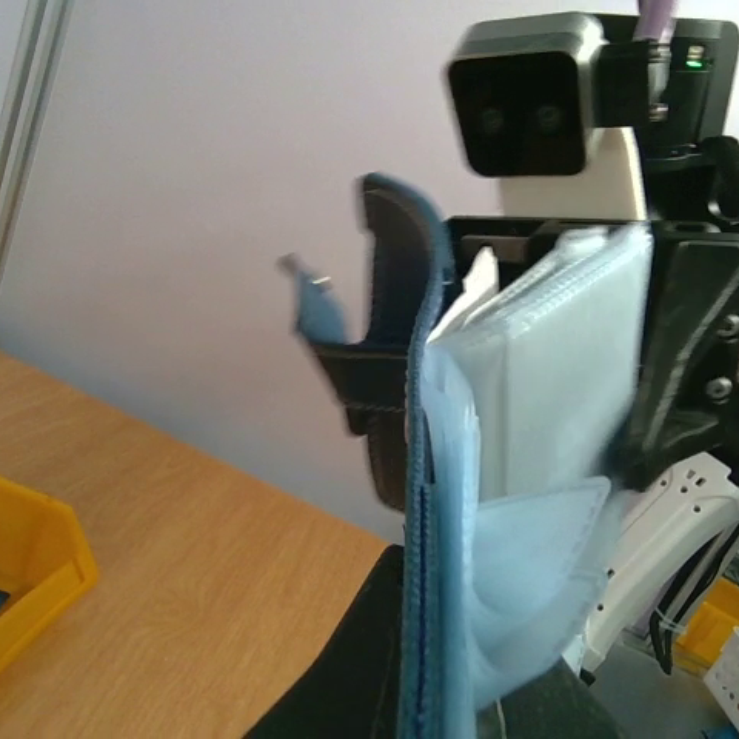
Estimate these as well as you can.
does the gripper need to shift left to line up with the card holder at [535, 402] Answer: No.
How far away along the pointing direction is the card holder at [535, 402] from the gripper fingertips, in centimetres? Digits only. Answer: 2.5
